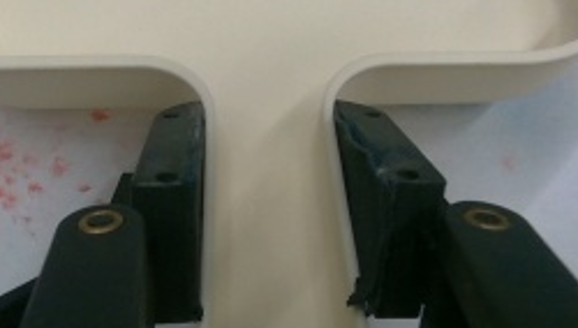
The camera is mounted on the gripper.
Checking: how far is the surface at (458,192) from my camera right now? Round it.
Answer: around 14 centimeters
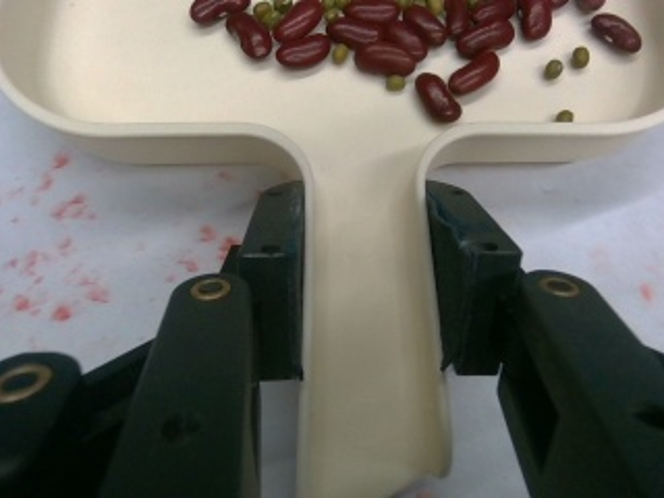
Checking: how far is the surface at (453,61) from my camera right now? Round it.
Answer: around 12 centimeters
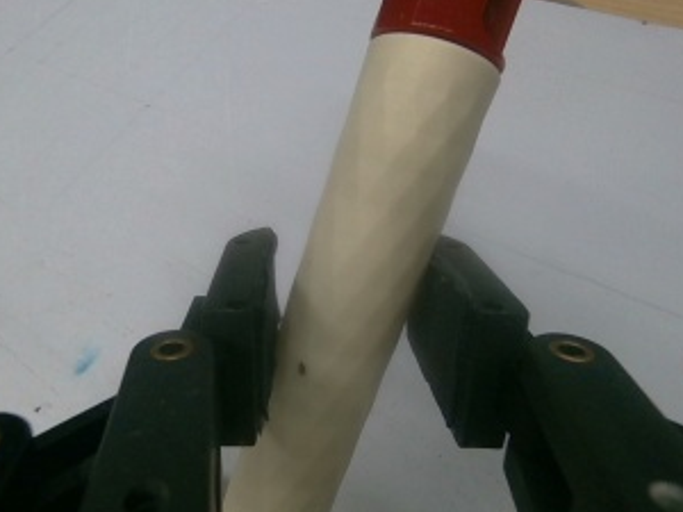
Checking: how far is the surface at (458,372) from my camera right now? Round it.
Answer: around 8 centimeters
